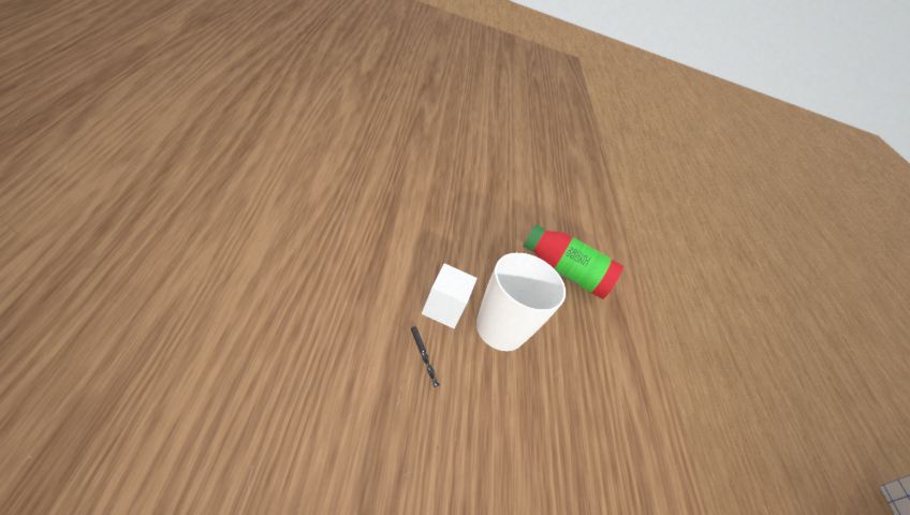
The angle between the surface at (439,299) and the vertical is 0 degrees.
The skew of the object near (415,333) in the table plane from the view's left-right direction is 67 degrees.
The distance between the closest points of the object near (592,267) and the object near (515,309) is 77 millimetres.
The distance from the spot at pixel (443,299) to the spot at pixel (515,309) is 69 millimetres.
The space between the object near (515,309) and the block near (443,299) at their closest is 12 millimetres.
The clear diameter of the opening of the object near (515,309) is 63 millimetres.
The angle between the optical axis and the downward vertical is 47 degrees.
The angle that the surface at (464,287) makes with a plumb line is 90 degrees.
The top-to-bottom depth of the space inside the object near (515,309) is 69 millimetres.
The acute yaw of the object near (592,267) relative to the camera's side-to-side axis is 27 degrees.
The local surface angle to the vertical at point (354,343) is 90 degrees.
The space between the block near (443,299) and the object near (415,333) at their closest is 19 millimetres.
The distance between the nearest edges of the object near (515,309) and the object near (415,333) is 58 millimetres.
